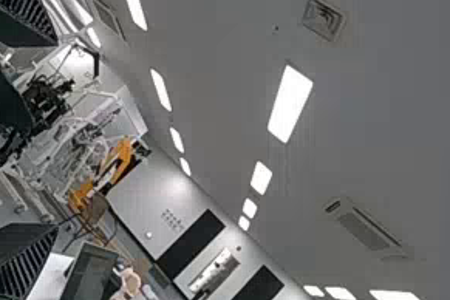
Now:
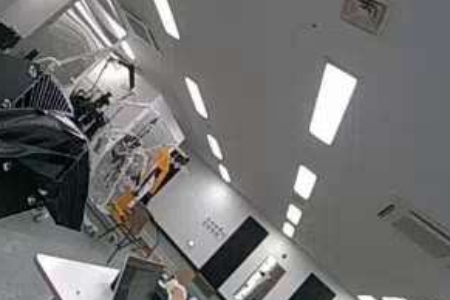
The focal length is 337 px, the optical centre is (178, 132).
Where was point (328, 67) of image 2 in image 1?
[287, 68]
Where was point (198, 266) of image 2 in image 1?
[155, 257]
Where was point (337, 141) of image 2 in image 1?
[293, 140]
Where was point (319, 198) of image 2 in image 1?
[274, 194]
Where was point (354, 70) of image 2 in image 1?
[311, 73]
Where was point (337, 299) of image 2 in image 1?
[285, 289]
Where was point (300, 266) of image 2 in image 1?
[253, 258]
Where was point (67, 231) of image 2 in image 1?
[22, 219]
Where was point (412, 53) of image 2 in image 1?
[362, 61]
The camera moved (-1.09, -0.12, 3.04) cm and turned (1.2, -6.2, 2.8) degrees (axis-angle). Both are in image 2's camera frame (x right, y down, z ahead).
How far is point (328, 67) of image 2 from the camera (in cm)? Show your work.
Same point in image 1: (287, 68)
Lens distortion: small
Corrected for the turn = (287, 68) rotated by (-1.2, 6.2, -2.8) degrees = (325, 66)
Parallax in x = 325 - 328 = -3 px, too small to triangulate
Depth ~ 261.6 cm
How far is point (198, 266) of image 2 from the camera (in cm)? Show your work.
Same point in image 1: (155, 257)
Lens distortion: small
Corrected for the turn = (155, 257) rotated by (-1.2, 6.2, -2.8) degrees = (198, 265)
Parallax in y = 265 - 266 = -1 px, too small to triangulate
Depth ~ 761.7 cm
